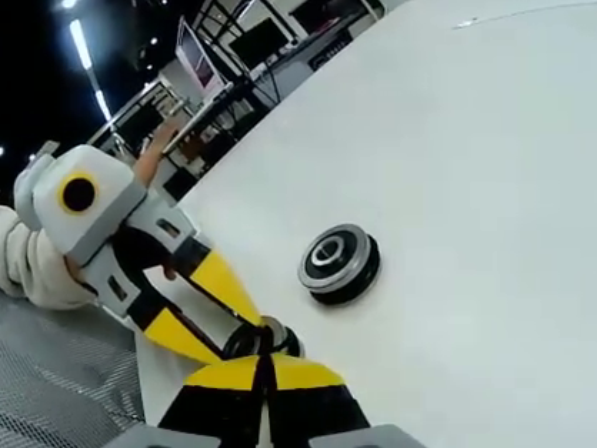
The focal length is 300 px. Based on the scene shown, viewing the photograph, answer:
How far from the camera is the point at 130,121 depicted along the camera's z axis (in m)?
3.204

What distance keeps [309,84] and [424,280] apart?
62.5cm

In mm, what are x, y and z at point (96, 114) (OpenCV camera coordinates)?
(-3532, -1959, 4232)

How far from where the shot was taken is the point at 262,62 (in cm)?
241.0

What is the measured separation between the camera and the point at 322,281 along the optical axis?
0.144 m

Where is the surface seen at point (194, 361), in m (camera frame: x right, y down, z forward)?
(-0.068, 0.096, 0.184)

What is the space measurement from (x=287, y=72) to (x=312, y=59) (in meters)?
0.205

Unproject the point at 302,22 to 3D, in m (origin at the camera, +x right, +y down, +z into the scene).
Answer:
(0.126, -2.338, 2.958)

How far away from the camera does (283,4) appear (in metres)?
3.359

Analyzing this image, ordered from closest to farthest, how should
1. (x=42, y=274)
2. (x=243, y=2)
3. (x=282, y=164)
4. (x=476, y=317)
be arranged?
(x=476, y=317) < (x=42, y=274) < (x=282, y=164) < (x=243, y=2)

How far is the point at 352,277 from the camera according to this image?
0.138 m

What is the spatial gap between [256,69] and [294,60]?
0.668 m

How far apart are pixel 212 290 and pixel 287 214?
12.3cm

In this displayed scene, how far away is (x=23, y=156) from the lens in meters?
3.105

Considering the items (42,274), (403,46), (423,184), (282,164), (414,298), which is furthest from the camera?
(403,46)

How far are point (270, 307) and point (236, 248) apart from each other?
4.04 inches

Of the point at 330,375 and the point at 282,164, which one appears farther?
the point at 282,164

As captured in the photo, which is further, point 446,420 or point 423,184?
point 423,184

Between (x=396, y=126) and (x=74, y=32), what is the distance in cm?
323.4

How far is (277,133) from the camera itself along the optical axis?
19.09 inches

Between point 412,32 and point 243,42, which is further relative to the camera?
point 243,42

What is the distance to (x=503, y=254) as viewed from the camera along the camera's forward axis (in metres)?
0.108

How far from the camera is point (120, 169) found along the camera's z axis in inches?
6.87
